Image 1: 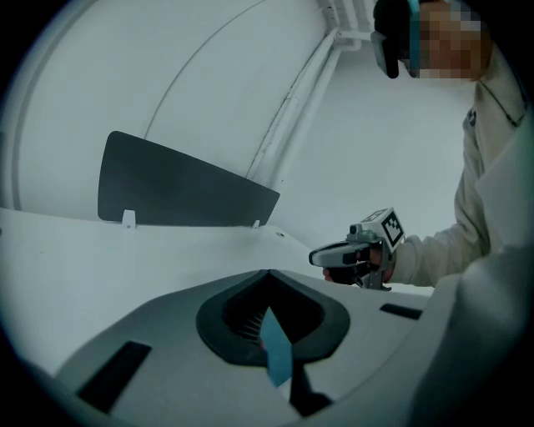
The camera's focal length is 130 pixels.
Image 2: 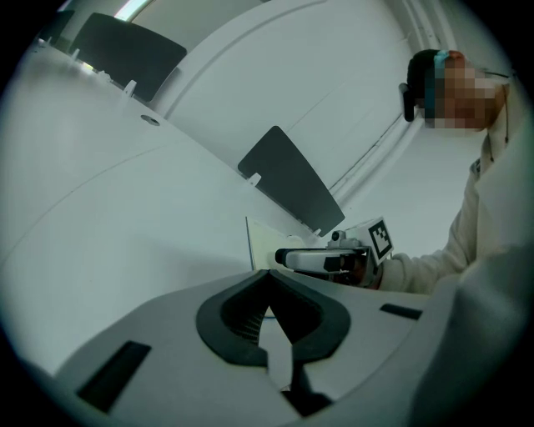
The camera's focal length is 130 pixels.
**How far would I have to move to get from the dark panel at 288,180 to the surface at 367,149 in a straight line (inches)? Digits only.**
28.4

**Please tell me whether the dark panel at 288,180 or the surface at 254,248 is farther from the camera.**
dark panel at 288,180

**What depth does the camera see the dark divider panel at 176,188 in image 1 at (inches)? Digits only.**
13.4

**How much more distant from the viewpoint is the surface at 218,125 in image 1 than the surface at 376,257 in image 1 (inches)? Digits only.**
11.0

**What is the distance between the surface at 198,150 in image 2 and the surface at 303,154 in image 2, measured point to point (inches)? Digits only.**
20.9

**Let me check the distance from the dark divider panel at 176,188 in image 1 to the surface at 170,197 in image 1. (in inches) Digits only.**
1.3

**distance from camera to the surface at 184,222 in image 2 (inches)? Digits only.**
6.4

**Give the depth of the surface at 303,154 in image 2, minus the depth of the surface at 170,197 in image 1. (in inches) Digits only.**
12.4

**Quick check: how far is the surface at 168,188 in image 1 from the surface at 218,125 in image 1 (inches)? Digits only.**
13.2

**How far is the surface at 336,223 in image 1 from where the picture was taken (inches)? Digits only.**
32.1

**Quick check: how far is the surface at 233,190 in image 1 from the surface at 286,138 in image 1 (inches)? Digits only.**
22.2

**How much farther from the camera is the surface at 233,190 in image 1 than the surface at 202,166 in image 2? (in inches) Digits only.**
7.6

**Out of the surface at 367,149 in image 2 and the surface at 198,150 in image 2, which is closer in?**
surface at 198,150 in image 2

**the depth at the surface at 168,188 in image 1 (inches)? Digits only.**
12.6

